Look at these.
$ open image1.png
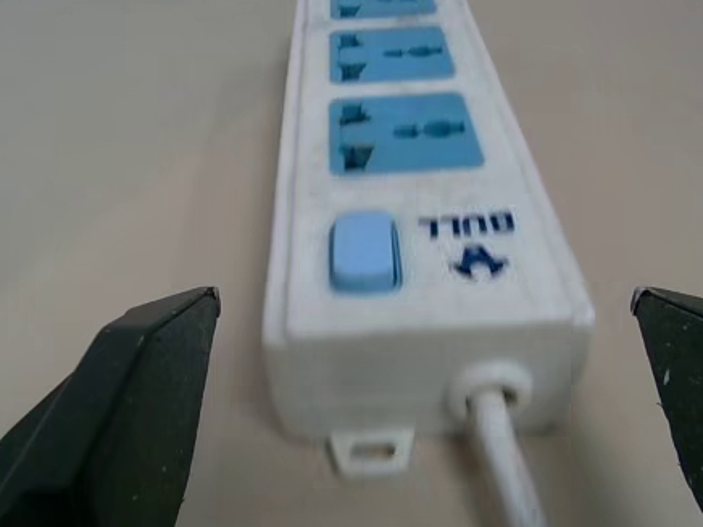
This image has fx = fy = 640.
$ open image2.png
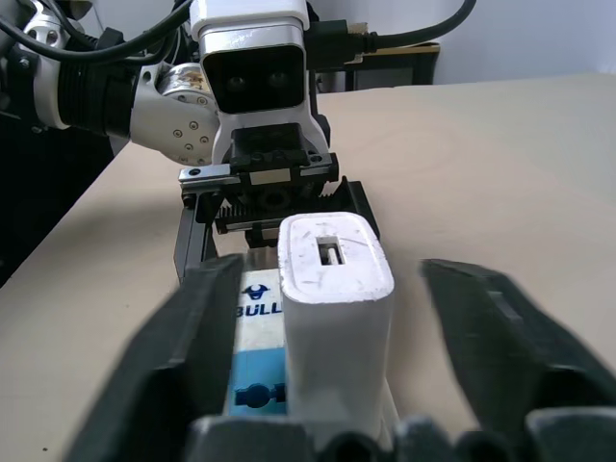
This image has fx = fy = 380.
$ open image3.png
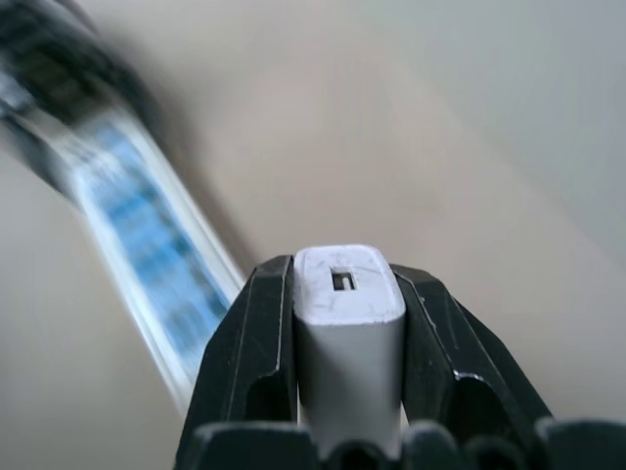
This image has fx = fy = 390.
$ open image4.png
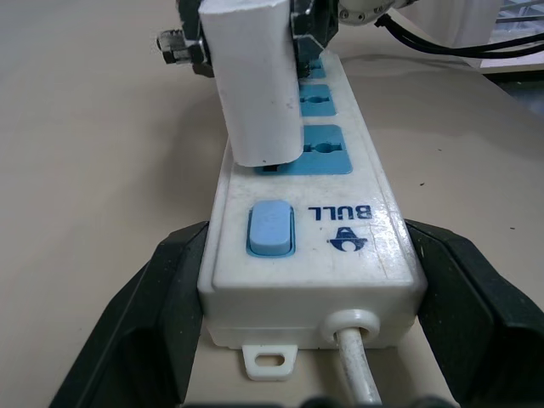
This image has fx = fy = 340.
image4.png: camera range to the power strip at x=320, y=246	8.9 centimeters
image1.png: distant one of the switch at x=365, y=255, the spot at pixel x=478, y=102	the spot at pixel x=478, y=102
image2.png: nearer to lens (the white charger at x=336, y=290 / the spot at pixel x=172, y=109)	the white charger at x=336, y=290
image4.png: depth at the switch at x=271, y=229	9.0 centimeters
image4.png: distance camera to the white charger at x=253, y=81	8.5 centimeters
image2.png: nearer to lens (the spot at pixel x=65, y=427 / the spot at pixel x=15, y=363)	the spot at pixel x=65, y=427
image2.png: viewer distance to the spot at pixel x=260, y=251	20.8 centimeters
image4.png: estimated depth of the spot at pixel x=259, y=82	8.5 centimeters
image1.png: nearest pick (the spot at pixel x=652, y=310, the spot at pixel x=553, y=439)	the spot at pixel x=652, y=310
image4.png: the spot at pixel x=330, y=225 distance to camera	9.4 centimeters
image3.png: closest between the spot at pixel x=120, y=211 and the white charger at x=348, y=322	the white charger at x=348, y=322
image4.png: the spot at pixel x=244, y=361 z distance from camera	10.0 centimeters
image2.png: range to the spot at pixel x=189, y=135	25.3 centimeters
